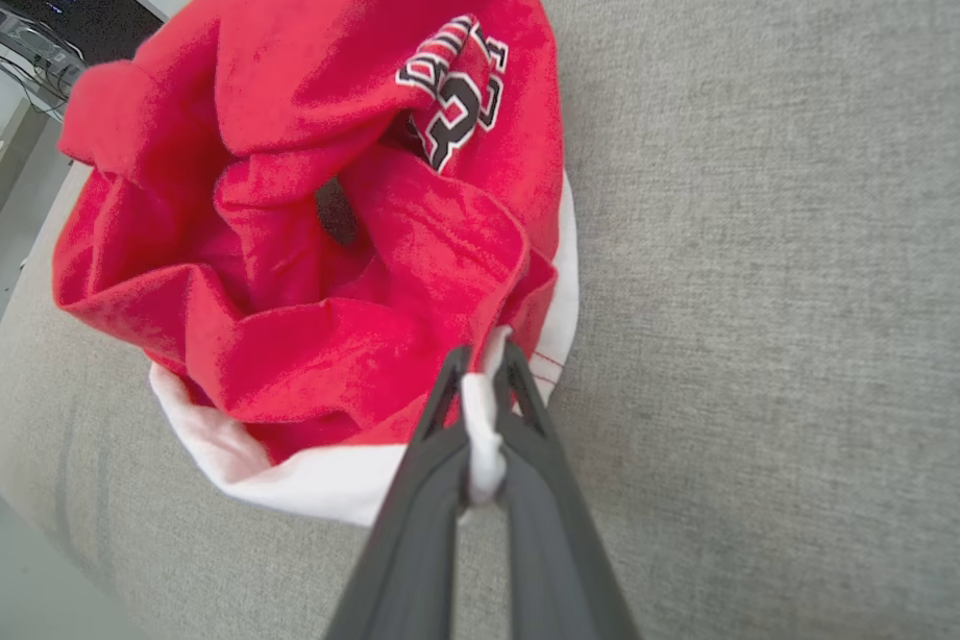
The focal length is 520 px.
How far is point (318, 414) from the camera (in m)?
0.136
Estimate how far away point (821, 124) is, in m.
0.126
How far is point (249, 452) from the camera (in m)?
0.142
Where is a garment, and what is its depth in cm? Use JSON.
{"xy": [349, 65], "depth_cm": 12.6}
